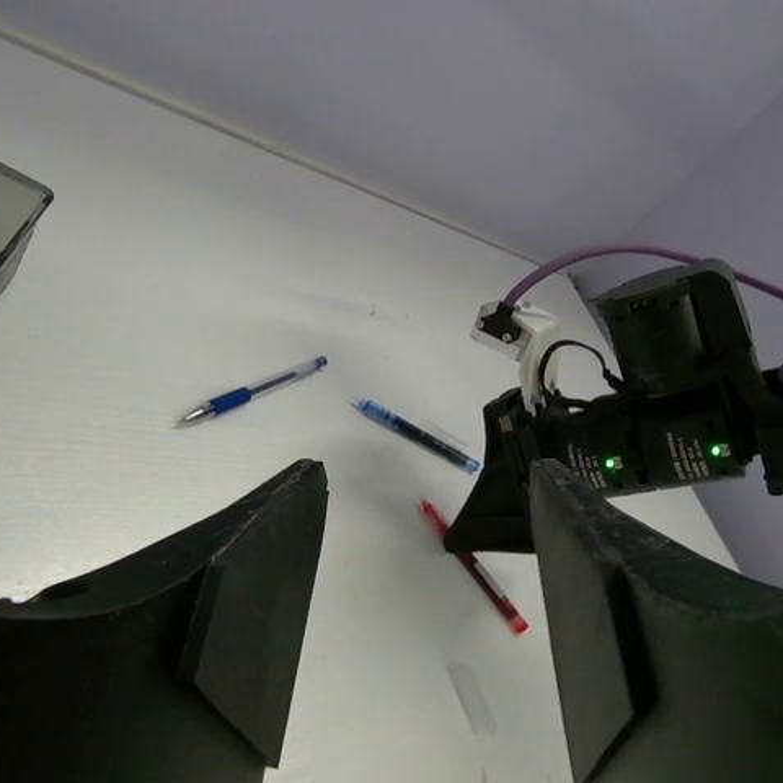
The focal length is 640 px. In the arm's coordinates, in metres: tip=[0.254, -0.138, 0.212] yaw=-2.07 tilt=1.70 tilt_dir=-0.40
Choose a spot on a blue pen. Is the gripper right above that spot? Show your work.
Blue pen: pixel (237, 398)
Spot straight below the gripper: (117, 745)
Offset right in the image ≈ -0.006 m, after correcting for the viewing angle (in raw pixels, the point is right of the landing spot)
Offset up in the image ≈ 0.198 m
Image right, in the arm's axes = (cos(yaw), sin(yaw)) = (cos(-2.07), sin(-2.07)) = (-0.479, -0.878)
Image up, in the arm's axes = (-sin(yaw), cos(yaw)) = (0.878, -0.479)
Move = offset right × image right + offset up × image up = -0.006 × (-0.479, -0.878) + 0.198 × (0.878, -0.479) = (0.177, -0.090) m
New position = tip + move = (0.254, -0.138) + (0.177, -0.090) = (0.431, -0.228) m
Length of the move = √(0.177² + (-0.090)²) = 0.199 m
Lined up (within 0.02 m)? 0.199 ≥ 0.02, so no
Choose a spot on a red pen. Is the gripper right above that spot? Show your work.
Red pen: pixel (429, 509)
Spot straight below the gripper: (117, 745)
Offset right in the image ≈ 0.152 m
Offset up in the image ≈ 0.194 m
Image right, in the arm's axes = (cos(yaw), sin(yaw)) = (cos(-2.07), sin(-2.07)) = (-0.479, -0.878)
Image up, in the arm's axes = (-sin(yaw), cos(yaw)) = (0.878, -0.479)
Move = offset right × image right + offset up × image up = 0.152 × (-0.479, -0.878) + 0.194 × (0.878, -0.479) = (0.098, -0.226) m
New position = tip + move = (0.254, -0.138) + (0.098, -0.226) = (0.352, -0.364) m
Length of the move = √(0.098² + (-0.226)²) = 0.246 m
Lined up (within 0.02 m)? 0.246 ≥ 0.02, so no
